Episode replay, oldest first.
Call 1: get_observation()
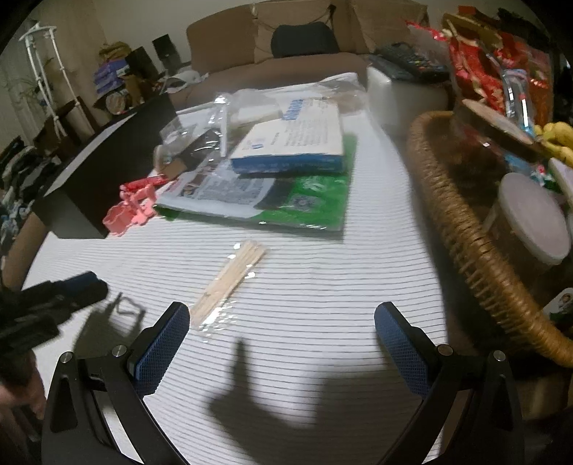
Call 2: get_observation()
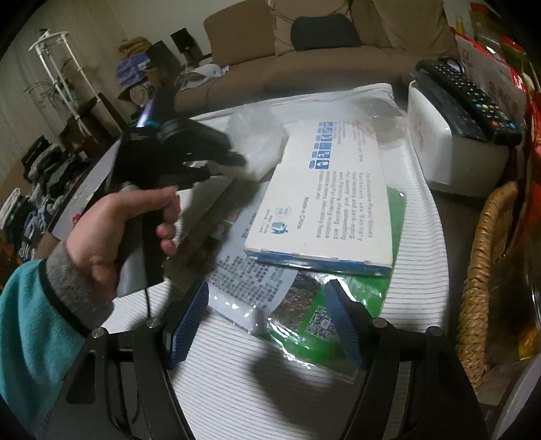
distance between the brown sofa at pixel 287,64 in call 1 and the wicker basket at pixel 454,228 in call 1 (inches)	44.3
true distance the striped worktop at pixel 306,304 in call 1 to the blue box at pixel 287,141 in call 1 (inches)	7.4
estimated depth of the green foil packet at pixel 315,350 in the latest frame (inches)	5.5
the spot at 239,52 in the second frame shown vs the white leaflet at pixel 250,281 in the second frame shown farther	spot at 239,52 in the second frame shown
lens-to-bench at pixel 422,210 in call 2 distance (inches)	7.3
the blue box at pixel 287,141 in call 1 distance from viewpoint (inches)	10.0
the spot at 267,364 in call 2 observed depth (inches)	6.1
